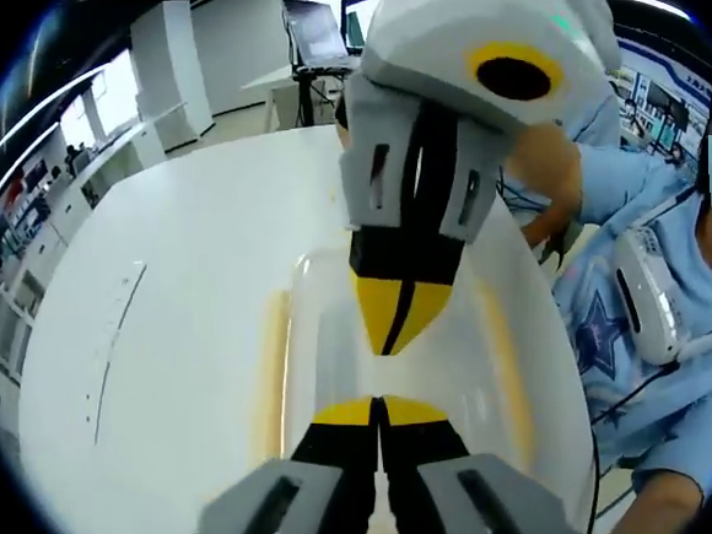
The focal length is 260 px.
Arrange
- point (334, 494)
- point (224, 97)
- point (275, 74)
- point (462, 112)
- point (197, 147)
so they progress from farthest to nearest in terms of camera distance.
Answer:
point (224, 97) → point (197, 147) → point (275, 74) → point (462, 112) → point (334, 494)

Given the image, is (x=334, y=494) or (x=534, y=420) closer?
(x=334, y=494)

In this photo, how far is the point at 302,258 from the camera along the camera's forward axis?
0.958ft

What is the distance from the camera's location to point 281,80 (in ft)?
4.97

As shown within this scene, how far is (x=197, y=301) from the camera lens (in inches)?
10.43

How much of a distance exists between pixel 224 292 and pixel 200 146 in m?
3.66

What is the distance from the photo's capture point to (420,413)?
0.272 ft

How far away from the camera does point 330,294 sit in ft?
0.85

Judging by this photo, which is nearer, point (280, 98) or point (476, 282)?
point (476, 282)

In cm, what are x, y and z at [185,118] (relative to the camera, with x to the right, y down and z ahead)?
(-251.0, -215.6, 269.1)

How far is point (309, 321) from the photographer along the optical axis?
0.24 m

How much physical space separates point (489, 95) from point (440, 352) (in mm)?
199

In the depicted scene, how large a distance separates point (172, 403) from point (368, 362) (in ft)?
0.68

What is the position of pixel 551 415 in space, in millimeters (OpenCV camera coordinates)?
(174, 133, 153)

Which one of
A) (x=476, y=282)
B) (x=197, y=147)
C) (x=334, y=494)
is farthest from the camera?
(x=197, y=147)

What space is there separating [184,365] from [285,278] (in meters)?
0.15

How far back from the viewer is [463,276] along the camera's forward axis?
0.851 feet

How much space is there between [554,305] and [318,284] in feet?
0.87

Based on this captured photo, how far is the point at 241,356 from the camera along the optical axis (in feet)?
0.72

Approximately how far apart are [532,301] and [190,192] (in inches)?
23.73

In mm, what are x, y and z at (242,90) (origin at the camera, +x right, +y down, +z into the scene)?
(-941, -1421, 1581)

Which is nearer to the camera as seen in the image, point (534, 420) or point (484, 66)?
point (484, 66)

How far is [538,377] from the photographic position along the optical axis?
0.18 m
